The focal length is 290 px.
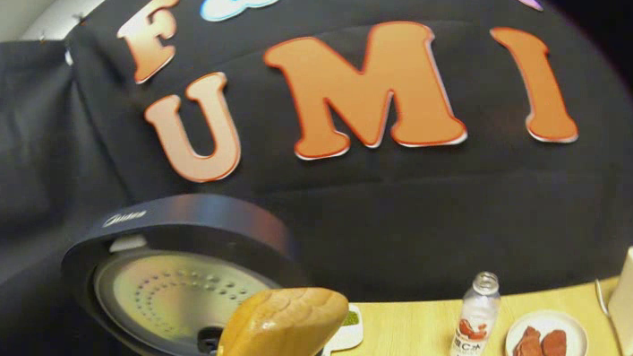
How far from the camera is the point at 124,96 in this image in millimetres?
616

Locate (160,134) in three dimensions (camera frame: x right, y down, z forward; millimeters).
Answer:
(-381, -142, 650)

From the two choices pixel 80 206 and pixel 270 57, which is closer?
pixel 270 57

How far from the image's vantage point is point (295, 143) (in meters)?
0.62

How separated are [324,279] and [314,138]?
1.252 ft

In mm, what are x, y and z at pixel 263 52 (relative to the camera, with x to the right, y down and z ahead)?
(-93, -322, 581)

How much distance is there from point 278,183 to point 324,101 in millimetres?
235

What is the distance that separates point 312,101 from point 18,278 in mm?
980

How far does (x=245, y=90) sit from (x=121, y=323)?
22.82 inches

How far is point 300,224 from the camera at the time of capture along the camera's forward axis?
0.66 m

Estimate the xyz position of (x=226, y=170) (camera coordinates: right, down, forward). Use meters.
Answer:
(-0.215, -0.023, 0.671)

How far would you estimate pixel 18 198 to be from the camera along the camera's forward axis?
51.1cm

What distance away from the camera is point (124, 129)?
0.64 metres

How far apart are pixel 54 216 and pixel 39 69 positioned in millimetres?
589

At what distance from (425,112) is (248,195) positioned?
45.8 cm

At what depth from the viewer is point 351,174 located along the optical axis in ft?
1.96

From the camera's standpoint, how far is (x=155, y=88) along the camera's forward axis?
62.0cm

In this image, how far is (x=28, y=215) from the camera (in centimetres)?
53.8

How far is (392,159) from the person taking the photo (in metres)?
0.56

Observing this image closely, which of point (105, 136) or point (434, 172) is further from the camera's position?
point (105, 136)
